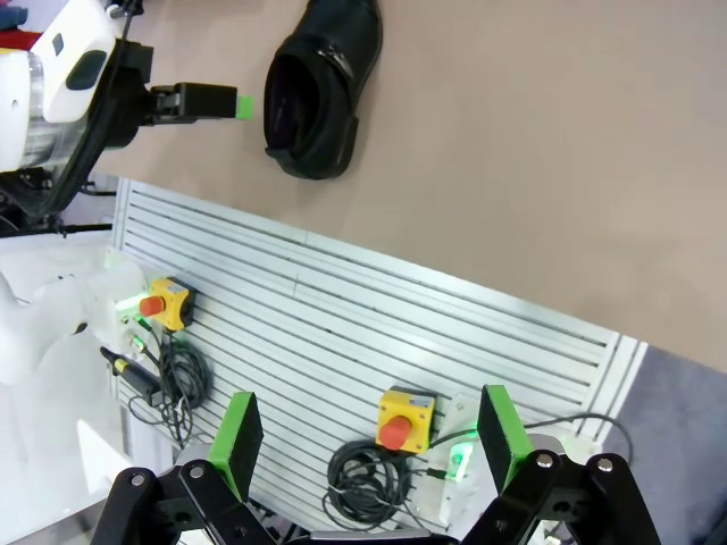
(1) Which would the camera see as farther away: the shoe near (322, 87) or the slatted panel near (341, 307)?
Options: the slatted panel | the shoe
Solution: the slatted panel
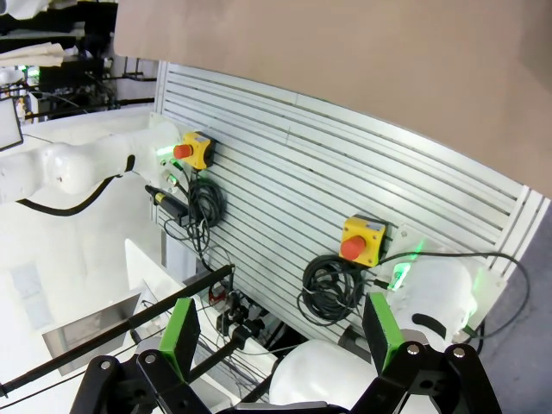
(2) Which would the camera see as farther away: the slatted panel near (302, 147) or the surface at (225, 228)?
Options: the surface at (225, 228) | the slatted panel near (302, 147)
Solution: the surface at (225, 228)
